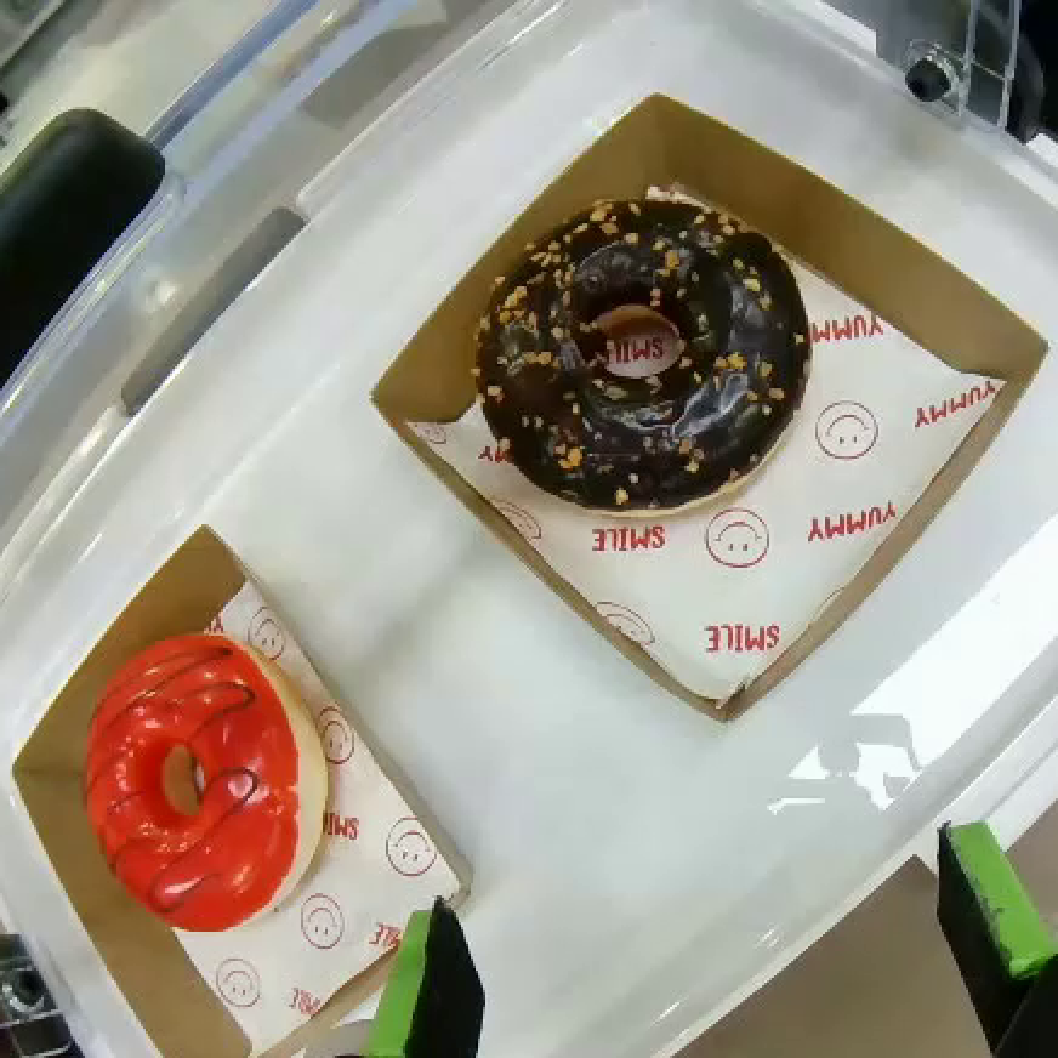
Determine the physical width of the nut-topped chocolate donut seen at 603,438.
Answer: About 89 mm
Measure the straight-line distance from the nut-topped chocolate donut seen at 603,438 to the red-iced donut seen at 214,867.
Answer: About 168 mm
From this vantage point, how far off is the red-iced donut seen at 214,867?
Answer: About 235 mm
